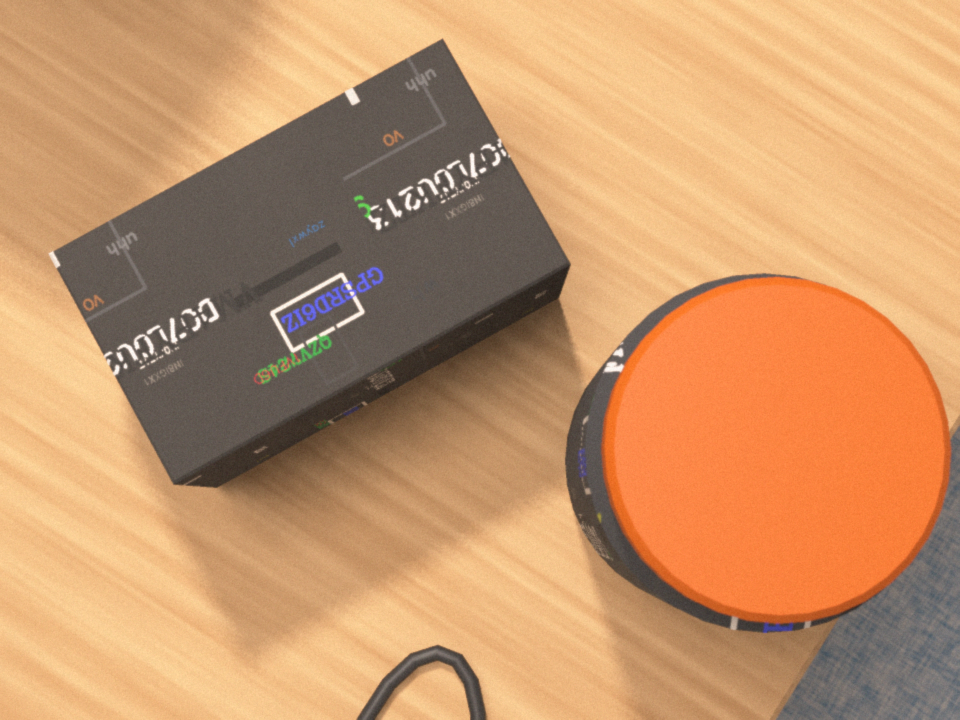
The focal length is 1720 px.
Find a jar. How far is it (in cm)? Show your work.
Pixel: (760, 453)
Opposite edges: (599, 369), (929, 534)
Size in pixels = sqrt((929 - 599)^2 + (534 - 369)^2) = 369 px
Physical size ≈ 8.3 cm
Depth = focal length * physical size / size in pixels = 1720 * 8.3 / 369 = 38.7 cm
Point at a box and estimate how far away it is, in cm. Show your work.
Pixel: (314, 270)
Opposite edges: (116, 379), (512, 163)
Size in pixels = sqrt((512 - 116)^2 + (379 - 163)^2) = 451 px
Physical size ≈ 11.5 cm
Depth = focal length * physical size / size in pixels = 1720 * 11.5 / 451 = 43.9 cm
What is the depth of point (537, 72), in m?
0.52
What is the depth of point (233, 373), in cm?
43.5
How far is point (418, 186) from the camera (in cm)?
43.9
